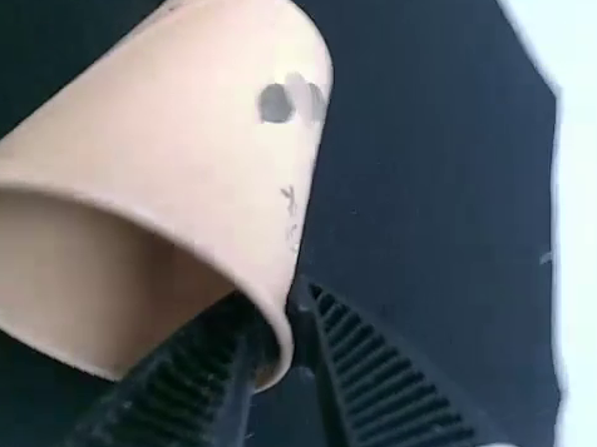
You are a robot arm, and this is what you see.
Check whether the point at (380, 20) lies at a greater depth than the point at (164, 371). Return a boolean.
true

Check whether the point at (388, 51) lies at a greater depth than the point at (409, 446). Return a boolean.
true

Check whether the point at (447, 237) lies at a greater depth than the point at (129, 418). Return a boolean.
true

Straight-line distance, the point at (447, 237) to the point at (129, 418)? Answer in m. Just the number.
0.231

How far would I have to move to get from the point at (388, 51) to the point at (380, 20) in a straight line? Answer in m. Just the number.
0.015

